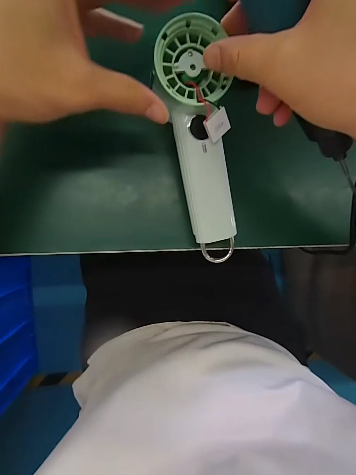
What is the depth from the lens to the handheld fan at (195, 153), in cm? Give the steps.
Opposite edges: (198, 12), (206, 259)
Physical size across the view ≈ 21.2 cm
Size in the image = √((206 − 198)² + (259 − 12)²) = 247 px
Focal length ≈ 260 px
Distance from the camera = focal length × physical size / size in the image = 260 × 21.2 / 247 = 22.3 cm
